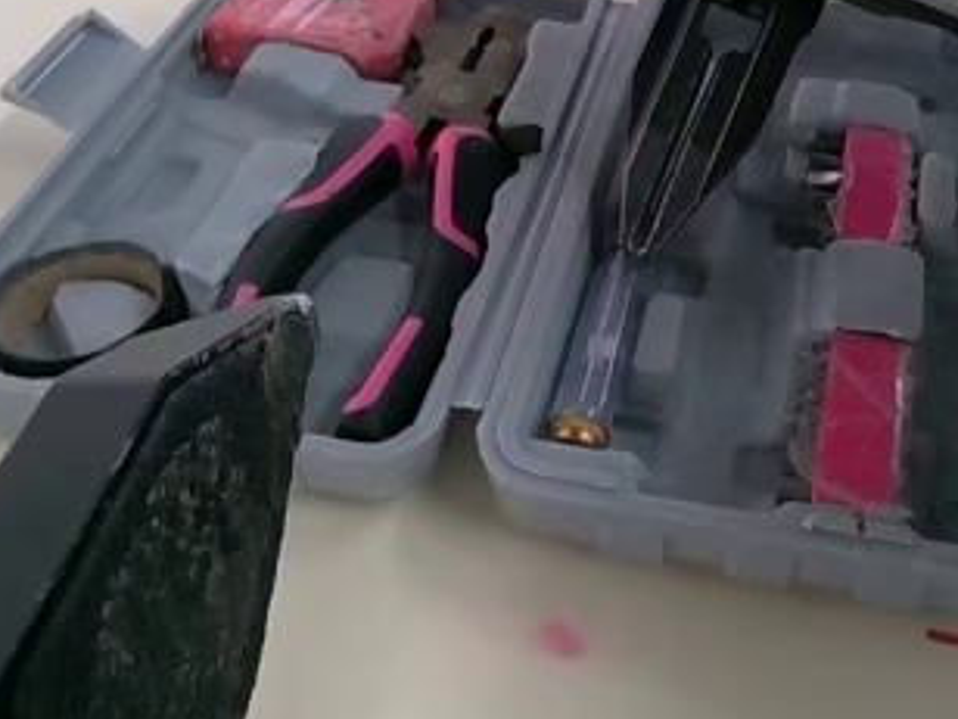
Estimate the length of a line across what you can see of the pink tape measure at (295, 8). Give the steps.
True span ≈ 6.2 cm
Endpoints: (216, 7), (434, 12)
Apparent span = √((434 - 216)² + (12 - 7)²) = 218 px
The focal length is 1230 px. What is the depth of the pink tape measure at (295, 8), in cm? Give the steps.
Distance from the camera = focal length · true span / apparent span = 1230 · 6.2 / 218 = 35.0 cm
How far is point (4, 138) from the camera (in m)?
0.32
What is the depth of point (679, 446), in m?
0.25
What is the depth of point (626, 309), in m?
0.28
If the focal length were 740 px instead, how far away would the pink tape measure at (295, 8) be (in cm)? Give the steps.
Distance from the camera = focal length · true span / apparent span = 740 · 6.2 / 218 = 21.0 cm
